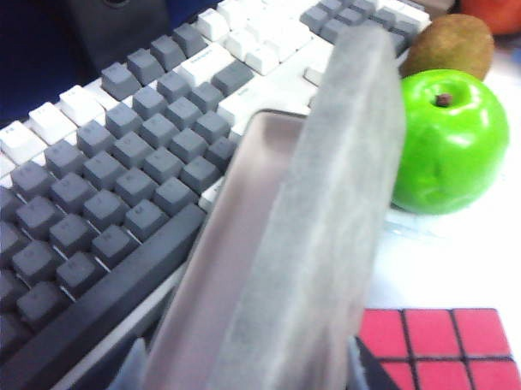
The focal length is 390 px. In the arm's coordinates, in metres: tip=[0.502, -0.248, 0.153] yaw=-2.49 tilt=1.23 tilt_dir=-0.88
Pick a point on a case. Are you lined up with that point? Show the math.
Case: at (317, 237)
Spot straight below the gripper: (243, 341)
Gap right in the image: about 0.019 m
Gap up in the image: about 0.022 m
Image right, in the arm's axes = (cos(yaw), sin(yaw)) = (cos(-2.49), sin(-2.49)) = (-0.795, -0.606)
Image up, in the arm's axes = (-sin(yaw), cos(yaw)) = (0.606, -0.795)
Move = gap right * image right + gap up * image up = 0.019 * (-0.795, -0.606) + 0.022 * (0.606, -0.795) = (-0.002, -0.029) m
Target = tip + move = (0.502, -0.248) + (-0.002, -0.029) = (0.500, -0.277) m
Length of the move = sqrt((-0.002)^2 + (-0.029)^2) = 0.029 m
Lined up (within 0.02 m)? 0.029 >= 0.02, so no
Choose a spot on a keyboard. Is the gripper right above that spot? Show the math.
Keyboard: at (129, 159)
Spot straight below the gripper: (243, 341)
Gap right in the image: about -0.078 m
Gap up in the image: about 0.112 m
Image right, in the arm's axes = (cos(yaw), sin(yaw)) = (cos(-2.49), sin(-2.49)) = (-0.795, -0.606)
Image up, in the arm's axes = (-sin(yaw), cos(yaw)) = (0.606, -0.795)
Move = gap right * image right + gap up * image up = -0.078 * (-0.795, -0.606) + 0.112 * (0.606, -0.795) = (0.130, -0.042) m
Target = tip + move = (0.502, -0.248) + (0.130, -0.042) = (0.632, -0.290) m
Length of the move = sqrt(0.130^2 + (-0.042)^2) = 0.137 m
Lined up (within 0.02 m)? 0.137 >= 0.02, so no
